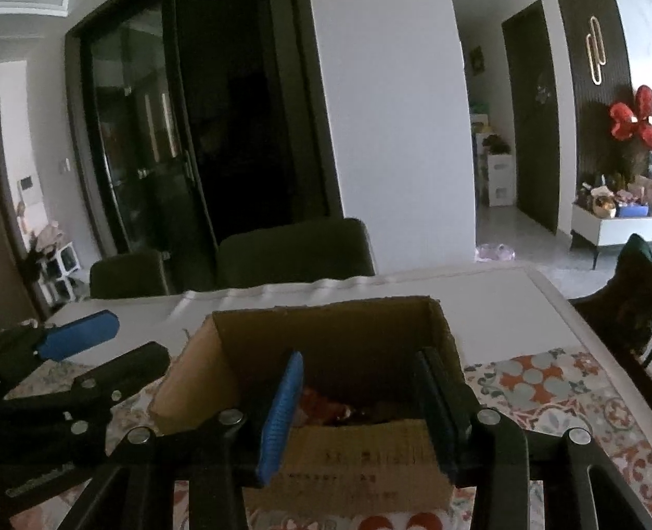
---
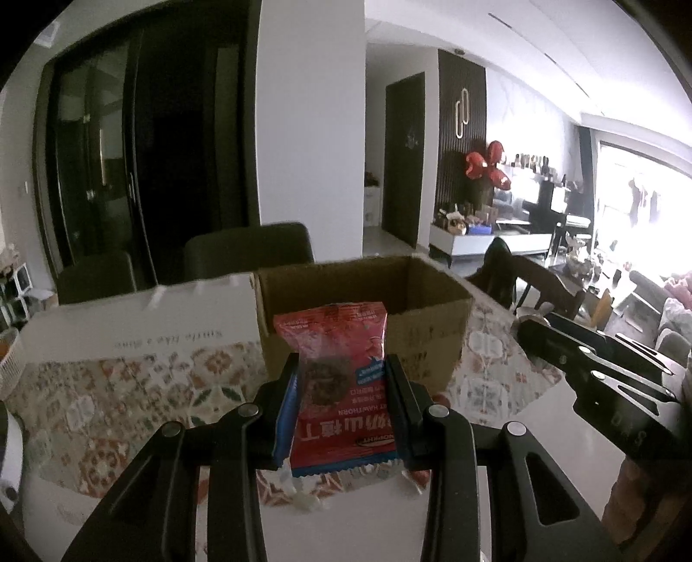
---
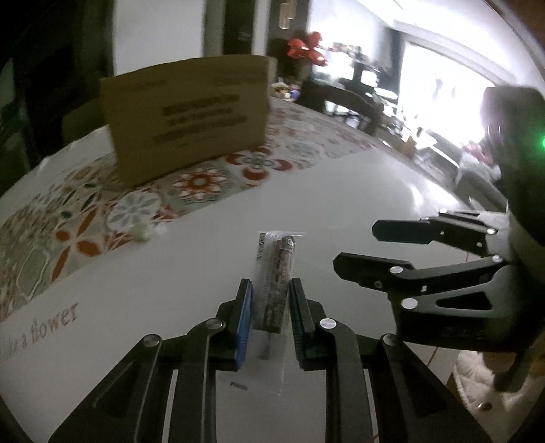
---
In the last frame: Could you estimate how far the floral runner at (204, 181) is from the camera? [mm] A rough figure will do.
Approximately 250 mm

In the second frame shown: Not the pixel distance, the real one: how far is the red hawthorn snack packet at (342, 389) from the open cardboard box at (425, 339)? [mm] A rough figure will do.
Approximately 187 mm

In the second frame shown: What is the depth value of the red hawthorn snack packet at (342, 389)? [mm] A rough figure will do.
Approximately 105 mm

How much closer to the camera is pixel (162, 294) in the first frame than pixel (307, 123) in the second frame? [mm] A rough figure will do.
371 mm

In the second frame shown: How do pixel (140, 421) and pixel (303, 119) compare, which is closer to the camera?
Pixel (140, 421)

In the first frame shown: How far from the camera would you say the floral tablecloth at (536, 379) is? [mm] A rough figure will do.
Approximately 323 mm

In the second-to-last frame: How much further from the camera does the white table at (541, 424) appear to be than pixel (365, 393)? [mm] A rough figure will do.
Approximately 160 mm

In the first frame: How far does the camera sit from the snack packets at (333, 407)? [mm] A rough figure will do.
Approximately 331 mm

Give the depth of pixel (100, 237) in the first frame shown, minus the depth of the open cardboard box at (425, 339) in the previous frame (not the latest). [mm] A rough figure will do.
1394 mm

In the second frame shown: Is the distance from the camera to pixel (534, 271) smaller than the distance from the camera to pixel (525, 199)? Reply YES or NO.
YES

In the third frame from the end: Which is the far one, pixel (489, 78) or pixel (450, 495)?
Pixel (489, 78)

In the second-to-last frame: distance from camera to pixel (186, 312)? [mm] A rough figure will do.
Approximately 514 mm

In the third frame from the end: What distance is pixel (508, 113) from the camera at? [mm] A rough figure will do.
Approximately 2786 mm

